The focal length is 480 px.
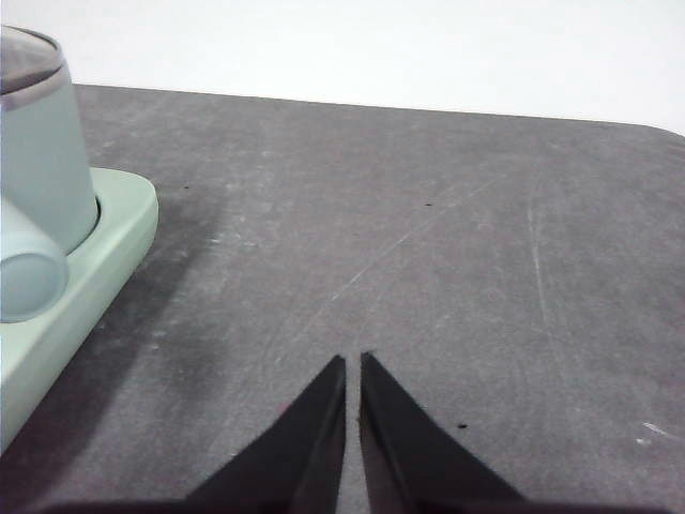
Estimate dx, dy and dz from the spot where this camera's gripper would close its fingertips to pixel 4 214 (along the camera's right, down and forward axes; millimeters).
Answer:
(-118, -43, 41)

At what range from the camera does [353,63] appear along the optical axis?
648 millimetres

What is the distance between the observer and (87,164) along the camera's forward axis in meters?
0.27

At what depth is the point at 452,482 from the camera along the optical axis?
0.07 metres

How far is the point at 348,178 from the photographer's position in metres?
0.48

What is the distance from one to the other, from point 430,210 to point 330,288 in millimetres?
149

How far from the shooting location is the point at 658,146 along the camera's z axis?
0.62 metres

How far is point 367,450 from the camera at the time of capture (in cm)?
10.5

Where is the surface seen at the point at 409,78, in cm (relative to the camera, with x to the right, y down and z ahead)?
(7.9, -23.9, 65.4)

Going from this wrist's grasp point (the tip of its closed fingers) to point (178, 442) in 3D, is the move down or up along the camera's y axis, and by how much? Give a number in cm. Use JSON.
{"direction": "down", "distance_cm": 6.0}

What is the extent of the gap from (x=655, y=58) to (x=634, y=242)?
1.153 ft

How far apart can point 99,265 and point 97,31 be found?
0.54 m

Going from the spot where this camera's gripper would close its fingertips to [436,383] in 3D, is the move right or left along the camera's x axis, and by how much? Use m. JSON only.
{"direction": "right", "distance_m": 0.047}

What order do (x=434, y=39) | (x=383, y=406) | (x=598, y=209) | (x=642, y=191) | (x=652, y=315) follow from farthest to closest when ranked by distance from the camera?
(x=434, y=39)
(x=642, y=191)
(x=598, y=209)
(x=652, y=315)
(x=383, y=406)

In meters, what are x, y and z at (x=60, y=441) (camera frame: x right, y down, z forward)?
(-0.136, 0.087, 0.227)

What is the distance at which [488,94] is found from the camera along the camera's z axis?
0.66 meters

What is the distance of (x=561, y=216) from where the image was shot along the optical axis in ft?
1.45

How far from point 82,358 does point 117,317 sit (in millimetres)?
34

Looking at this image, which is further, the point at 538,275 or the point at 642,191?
the point at 642,191

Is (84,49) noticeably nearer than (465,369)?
No

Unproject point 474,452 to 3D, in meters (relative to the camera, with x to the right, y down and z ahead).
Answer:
(0.060, 0.096, 0.237)

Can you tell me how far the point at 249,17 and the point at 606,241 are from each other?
1.654 feet

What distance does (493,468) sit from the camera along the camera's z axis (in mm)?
231

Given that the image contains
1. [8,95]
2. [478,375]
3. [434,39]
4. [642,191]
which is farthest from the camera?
[434,39]

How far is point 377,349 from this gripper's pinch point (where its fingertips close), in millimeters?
170

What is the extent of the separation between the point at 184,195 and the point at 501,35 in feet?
1.47
